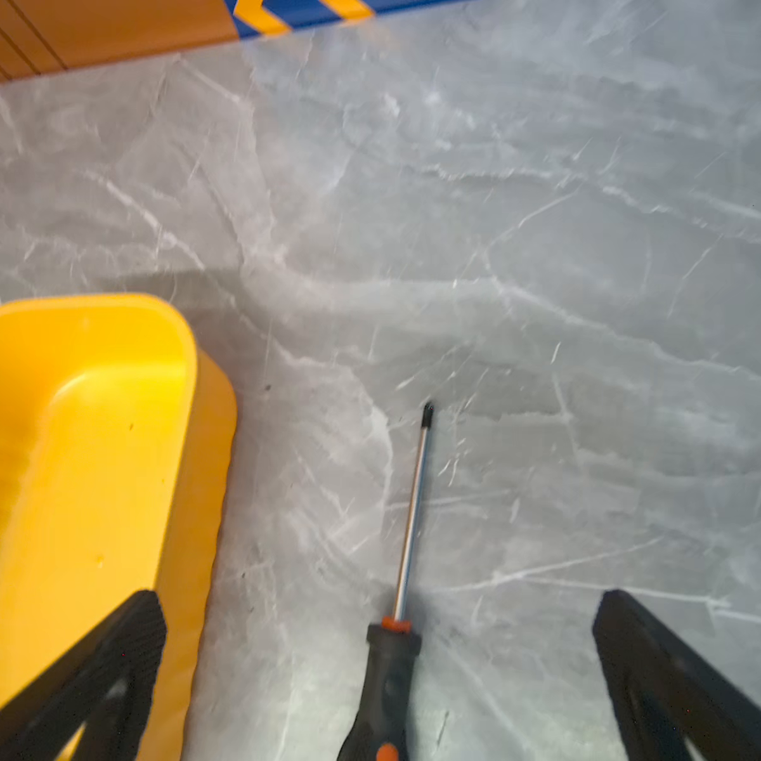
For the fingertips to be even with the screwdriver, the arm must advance 0.053 m.
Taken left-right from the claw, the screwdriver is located 0.002 m to the right.
